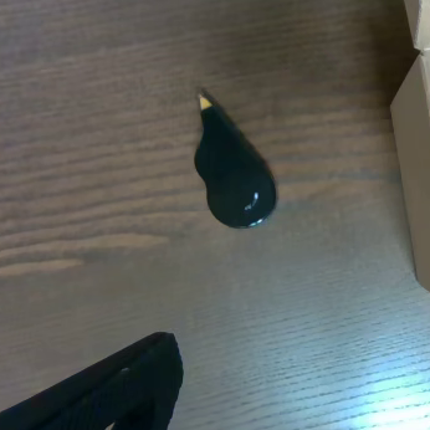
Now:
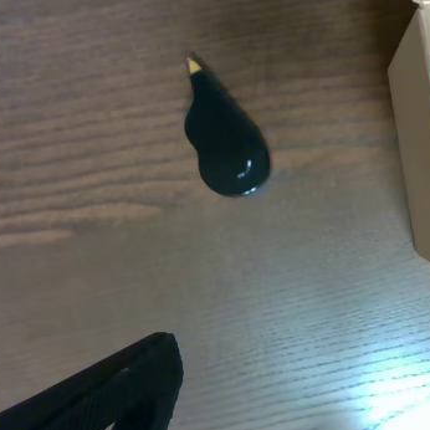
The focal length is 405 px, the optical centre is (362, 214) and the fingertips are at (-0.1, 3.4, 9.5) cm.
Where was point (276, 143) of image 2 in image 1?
[282, 176]
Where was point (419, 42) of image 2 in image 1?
[420, 84]
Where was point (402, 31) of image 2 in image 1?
[404, 73]
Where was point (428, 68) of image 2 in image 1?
[428, 108]
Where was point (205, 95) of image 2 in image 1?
[215, 130]
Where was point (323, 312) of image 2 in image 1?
[326, 341]
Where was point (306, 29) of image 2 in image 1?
[312, 67]
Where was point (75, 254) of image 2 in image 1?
[84, 282]
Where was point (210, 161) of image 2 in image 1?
[218, 193]
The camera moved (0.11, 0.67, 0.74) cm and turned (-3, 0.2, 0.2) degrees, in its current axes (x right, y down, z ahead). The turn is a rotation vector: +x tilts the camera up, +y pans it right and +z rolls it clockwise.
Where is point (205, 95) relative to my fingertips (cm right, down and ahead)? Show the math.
Match in image 1: (215, 130)
Lens distortion: small
Corrected for the turn = (215, 130) rotated by (3, -0.2, -0.2) degrees = (211, 108)
Shift in y = 108 - 95 = 13 px
Pixels from centre = 108 - 214 = -106 px
Depth = (focal length * move down - pixels from centre * move ahead) / shift = (405 * 0.67 - (-106) * 0.74) / 13 = (271.35 - (-78.44)) / 13 = 349.79 / 13 = 26.9 cm
Right of the camera ≈ -10.5 cm
Down from the camera ≈ -8.0 cm
From the fingertips = (right, down, depth) - fingertips = (-10.5, -8.0, 26.9) - (-0.1, 3.4, 9.5) = (-10.4, -11.4, 17.4) cm
Would the fingertips close on that exact spot? no
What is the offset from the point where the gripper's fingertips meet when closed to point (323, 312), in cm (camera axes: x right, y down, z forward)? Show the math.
Match in image 1: (326, 341)
Lens distortion: small
Corrected for the turn = (326, 341) rotated by (3, -0.2, -0.2) degrees = (326, 318)
Shift in y = 318 - 312 = 6 px, too small to triangulate
Depth by eye ≈ 29.0 cm
Right of the camera = (x - centre x) * depth / focal length = (323 - 362) * 29.0 / 405 = -2.8 cm
Down from the camera = (y - centre y) * depth / focal length = (312 - 214) * 29.0 / 405 = 7.0 cm
From the fingertips = (right, down, depth) - fingertips = (-2.8, 7.0, 29.0) - (-0.1, 3.4, 9.5) = (-2.7, 3.6, 19.5) cm
Would the fingertips close on that exact spot? no
